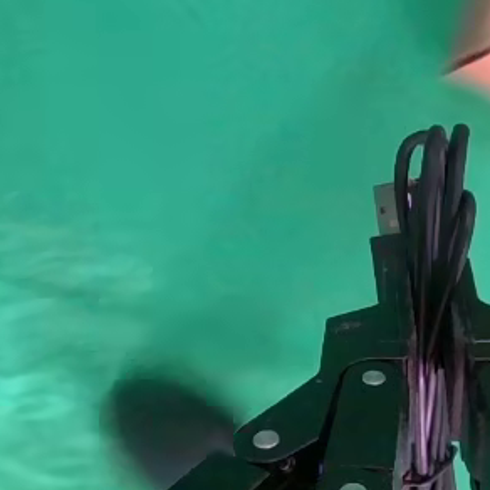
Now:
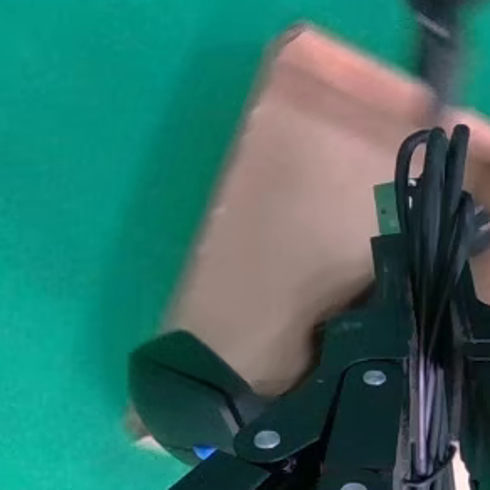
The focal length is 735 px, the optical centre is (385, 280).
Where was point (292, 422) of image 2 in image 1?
on the gripper
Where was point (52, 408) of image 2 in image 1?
[370, 89]
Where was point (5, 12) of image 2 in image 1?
out of view
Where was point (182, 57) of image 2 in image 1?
out of view
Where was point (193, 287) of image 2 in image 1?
out of view
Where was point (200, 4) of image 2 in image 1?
out of view
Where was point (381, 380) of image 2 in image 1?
on the gripper
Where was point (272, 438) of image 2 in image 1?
on the gripper
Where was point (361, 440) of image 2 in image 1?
on the gripper
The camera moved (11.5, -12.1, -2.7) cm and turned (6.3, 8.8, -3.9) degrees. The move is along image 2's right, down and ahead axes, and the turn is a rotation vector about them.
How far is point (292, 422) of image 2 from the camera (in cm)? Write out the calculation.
Same point in image 1: it moves with the camera, so can't triangulate
Depth by eye ≈ 10.5 cm
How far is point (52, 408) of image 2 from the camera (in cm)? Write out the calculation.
Same point in image 1: (370, 89)
Lens distortion: small
Without the rotation = (370, 89) rotated by (-6.3, -8.8, 3.9) degrees = (268, 167)
Disparity in y = 167 - 408 = -241 px
Pixels from centre = 167 - 280 = -113 px
Depth = (focal length · move down - pixels from centre · move ahead) / disparity = (735 · (-12.1) - (-113) · (-2.7)) / (-241) = (-8893.5 - 305.1) / (-241) = -9198.6 / (-241) = 38.2 cm
